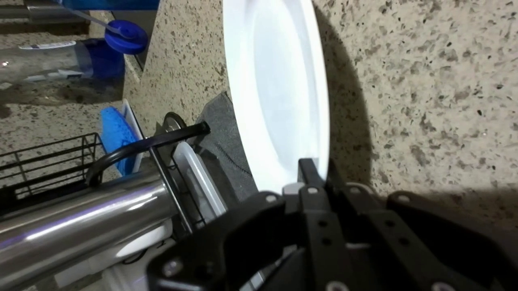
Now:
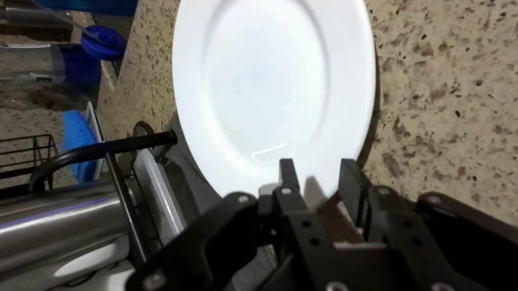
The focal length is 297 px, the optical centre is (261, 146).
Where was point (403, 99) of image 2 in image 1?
[429, 99]
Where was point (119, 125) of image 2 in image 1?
[147, 115]
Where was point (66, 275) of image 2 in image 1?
[126, 255]
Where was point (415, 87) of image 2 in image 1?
[440, 88]
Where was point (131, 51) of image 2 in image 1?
[156, 46]
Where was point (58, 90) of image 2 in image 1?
[85, 84]
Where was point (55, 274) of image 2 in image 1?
[117, 254]
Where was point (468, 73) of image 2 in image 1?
[489, 78]
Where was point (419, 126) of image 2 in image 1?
[444, 122]
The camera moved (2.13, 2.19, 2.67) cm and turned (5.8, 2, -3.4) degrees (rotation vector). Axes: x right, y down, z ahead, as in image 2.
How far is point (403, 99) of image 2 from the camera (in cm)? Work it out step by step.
In image 1: (429, 99)
Lens distortion: small
With the camera's turn undone = (429, 99) rotated by (-5.8, -2, 3.4) degrees = (416, 139)
Shift in y = 139 − 99 = 40 px
Pixels from centre = 139 − 146 = -7 px
Depth = (focal length × move down − pixels from centre × move ahead) / shift = (297 × 2.19 − (-7) × 2.67) / 40 = (650.43 − (-18.69)) / 40 = 669.12 / 40 = 16.7 cm
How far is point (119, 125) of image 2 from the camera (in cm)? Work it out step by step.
In image 1: (147, 115)
Lens distortion: small
With the camera's turn undone = (147, 115) rotated by (-5.8, -2, 3.4) degrees = (137, 138)
Shift in x = 137 − 119 = 18 px
Pixels from centre = 137 − 261 = -124 px
Depth = (focal length × move right − pixels from centre × move ahead) / shift = (297 × 2.13 − (-124) × 2.67) / 18 = (632.61 − (-331.08)) / 18 = 963.69 / 18 = 53.5 cm
